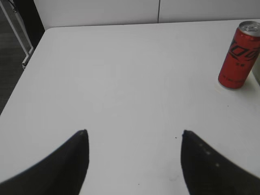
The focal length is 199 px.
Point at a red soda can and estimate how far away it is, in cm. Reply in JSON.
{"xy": [239, 55], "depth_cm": 38.1}
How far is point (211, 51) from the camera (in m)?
0.535
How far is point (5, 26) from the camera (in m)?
2.198
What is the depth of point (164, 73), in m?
0.485
